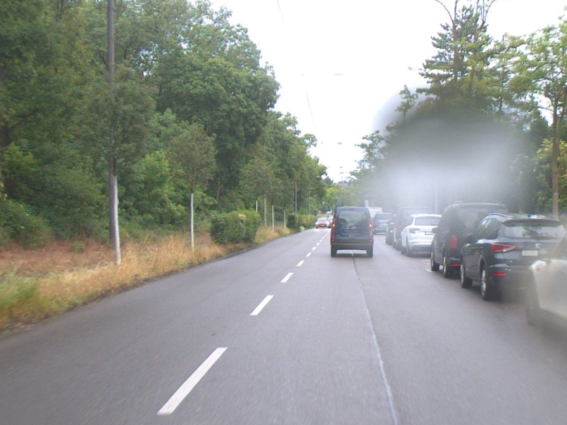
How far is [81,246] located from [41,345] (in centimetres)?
2151

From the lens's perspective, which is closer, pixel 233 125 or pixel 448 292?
pixel 448 292

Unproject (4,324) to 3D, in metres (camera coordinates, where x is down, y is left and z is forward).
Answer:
(1.51, 3.90, 11.50)

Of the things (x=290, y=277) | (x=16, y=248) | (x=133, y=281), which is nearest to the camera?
(x=133, y=281)

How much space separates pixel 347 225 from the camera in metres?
28.7

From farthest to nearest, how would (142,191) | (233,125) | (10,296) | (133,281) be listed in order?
(233,125) > (142,191) > (133,281) > (10,296)

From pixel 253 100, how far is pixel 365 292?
54.2 metres

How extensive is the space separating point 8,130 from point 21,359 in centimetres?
2739

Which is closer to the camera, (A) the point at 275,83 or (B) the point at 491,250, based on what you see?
(B) the point at 491,250

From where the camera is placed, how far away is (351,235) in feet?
94.2

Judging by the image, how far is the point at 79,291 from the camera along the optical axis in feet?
49.8

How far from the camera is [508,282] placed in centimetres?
1358

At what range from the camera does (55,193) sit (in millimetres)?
33260

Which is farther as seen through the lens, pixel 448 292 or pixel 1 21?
pixel 1 21

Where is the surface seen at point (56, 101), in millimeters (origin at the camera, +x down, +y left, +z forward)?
(-4446, 9465, 34136)

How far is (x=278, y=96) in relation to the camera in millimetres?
75779

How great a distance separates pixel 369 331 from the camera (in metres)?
10.2

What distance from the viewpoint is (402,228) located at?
116 ft

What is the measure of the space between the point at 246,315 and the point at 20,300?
11.1 feet

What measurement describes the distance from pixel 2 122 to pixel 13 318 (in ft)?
58.5

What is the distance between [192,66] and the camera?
6566 cm

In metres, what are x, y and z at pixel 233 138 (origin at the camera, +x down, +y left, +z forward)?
(-5.85, 4.16, 66.20)

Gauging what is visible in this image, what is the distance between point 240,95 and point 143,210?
2323cm
